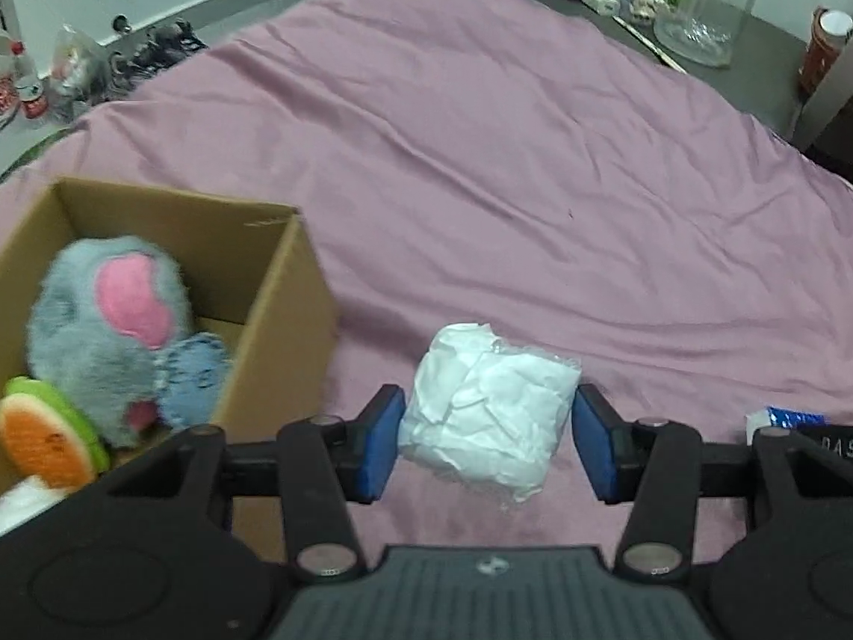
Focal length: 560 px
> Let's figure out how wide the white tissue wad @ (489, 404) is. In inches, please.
1.5
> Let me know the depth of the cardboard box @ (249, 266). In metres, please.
0.240
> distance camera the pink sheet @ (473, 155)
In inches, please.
15.6
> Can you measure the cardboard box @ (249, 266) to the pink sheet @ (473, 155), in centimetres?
20.0
